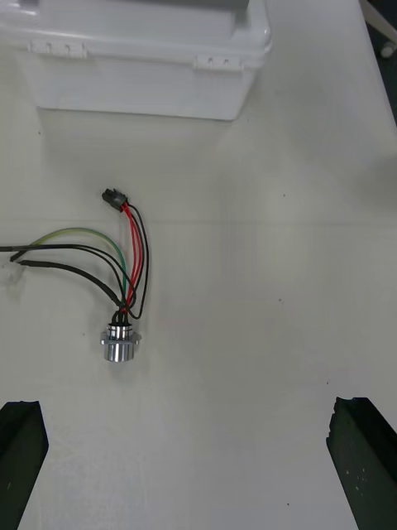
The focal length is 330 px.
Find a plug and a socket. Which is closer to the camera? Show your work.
Plug: pixel (113, 199), depth ≈ 33.1 cm
Socket: pixel (120, 343), depth ≈ 27.9 cm
Depths: 27.9 < 33.1
Closer to the camera: socket
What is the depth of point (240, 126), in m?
0.39
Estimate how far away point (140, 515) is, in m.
0.25
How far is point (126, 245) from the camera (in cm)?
32.1
